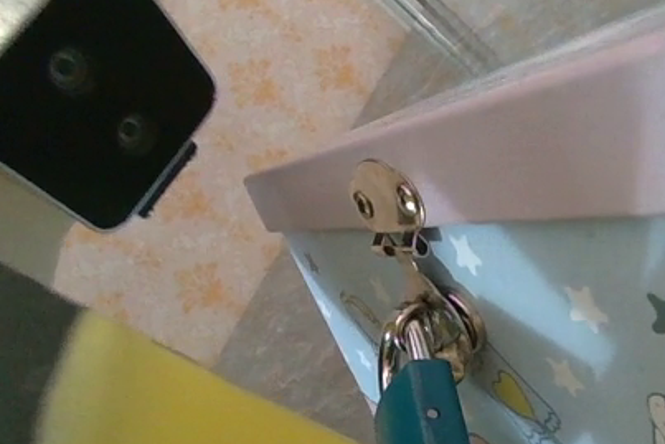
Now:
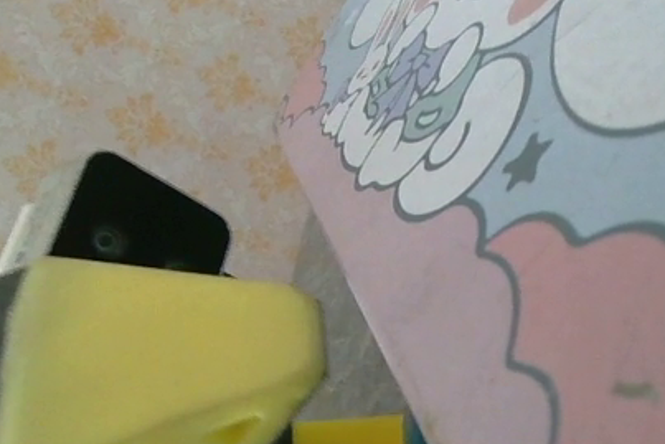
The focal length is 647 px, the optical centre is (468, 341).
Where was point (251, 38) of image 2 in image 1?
[285, 50]
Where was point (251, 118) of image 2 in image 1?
[266, 120]
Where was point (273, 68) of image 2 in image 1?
[298, 82]
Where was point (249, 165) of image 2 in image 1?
[252, 162]
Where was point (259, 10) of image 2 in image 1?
[300, 28]
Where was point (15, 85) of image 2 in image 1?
hidden
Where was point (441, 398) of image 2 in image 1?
moved
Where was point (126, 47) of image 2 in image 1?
hidden
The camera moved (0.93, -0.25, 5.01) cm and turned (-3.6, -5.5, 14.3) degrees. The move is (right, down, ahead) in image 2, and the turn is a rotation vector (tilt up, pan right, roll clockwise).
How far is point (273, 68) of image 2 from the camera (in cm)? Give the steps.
Same point in image 1: (298, 82)
Lens distortion: small
Corrected for the turn = (298, 82) rotated by (3.6, 5.5, -14.3) degrees = (296, 84)
Shift in x = 296 − 273 = 23 px
Pixels from centre = 296 − 468 = -172 px
Depth = (focal length × move right − pixels from centre × move ahead) / shift = (647 × 0.93 − (-172) × 5.01) / 23 = (601.71 − (-861.72)) / 23 = 1463.43 / 23 = 63.6 cm
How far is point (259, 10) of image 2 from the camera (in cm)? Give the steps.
Same point in image 1: (300, 28)
Lens distortion: small
Corrected for the turn = (300, 28) rotated by (3.6, 5.5, -14.3) degrees = (283, 30)
Shift in x = 283 − 259 = 24 px
Pixels from centre = 283 − 468 = -185 px
Depth = (focal length × move right − pixels from centre × move ahead) / shift = (647 × 0.93 − (-185) × 5.01) / 24 = (601.71 − (-926.85)) / 24 = 1528.56 / 24 = 63.7 cm
